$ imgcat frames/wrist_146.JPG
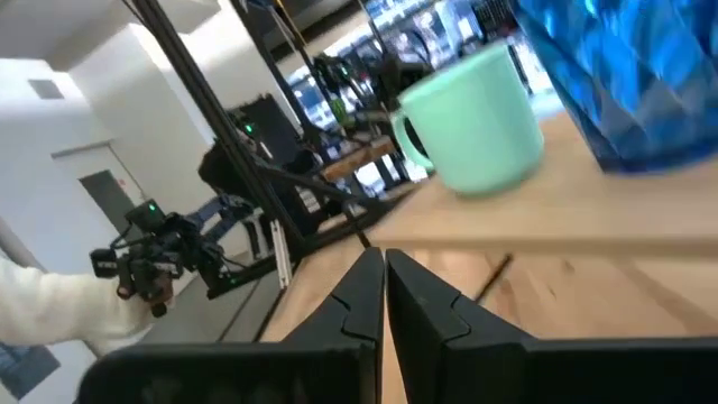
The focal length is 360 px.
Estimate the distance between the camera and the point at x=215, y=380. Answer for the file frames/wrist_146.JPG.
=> 3.5 cm
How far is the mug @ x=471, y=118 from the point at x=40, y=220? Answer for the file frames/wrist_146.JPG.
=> 433.1 cm
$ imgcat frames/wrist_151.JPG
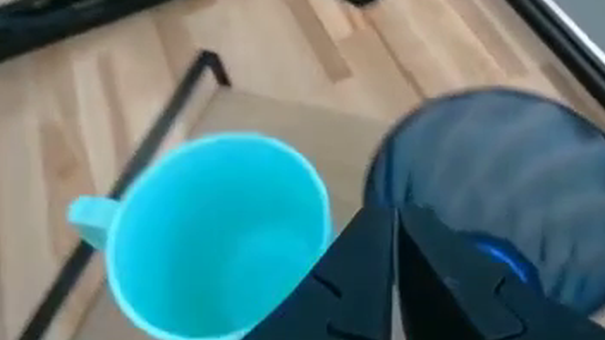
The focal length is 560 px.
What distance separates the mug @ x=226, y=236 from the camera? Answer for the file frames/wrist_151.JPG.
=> 27.7 cm
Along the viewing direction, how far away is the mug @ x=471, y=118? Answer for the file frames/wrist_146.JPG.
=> 23.9 cm
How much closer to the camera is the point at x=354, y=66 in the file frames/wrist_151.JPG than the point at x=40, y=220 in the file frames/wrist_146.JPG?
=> 279.3 cm
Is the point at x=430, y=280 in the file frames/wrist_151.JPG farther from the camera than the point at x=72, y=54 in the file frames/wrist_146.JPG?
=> no
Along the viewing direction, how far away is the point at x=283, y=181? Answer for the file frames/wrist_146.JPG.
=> 79.6 cm
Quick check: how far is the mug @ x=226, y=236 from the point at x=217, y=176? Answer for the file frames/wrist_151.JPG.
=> 3.8 cm
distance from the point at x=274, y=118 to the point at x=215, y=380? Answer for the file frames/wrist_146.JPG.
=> 300.2 cm
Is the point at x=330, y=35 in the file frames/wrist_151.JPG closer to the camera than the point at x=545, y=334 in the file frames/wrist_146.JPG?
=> no
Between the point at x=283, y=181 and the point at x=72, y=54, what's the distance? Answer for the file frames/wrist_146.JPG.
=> 471.1 cm
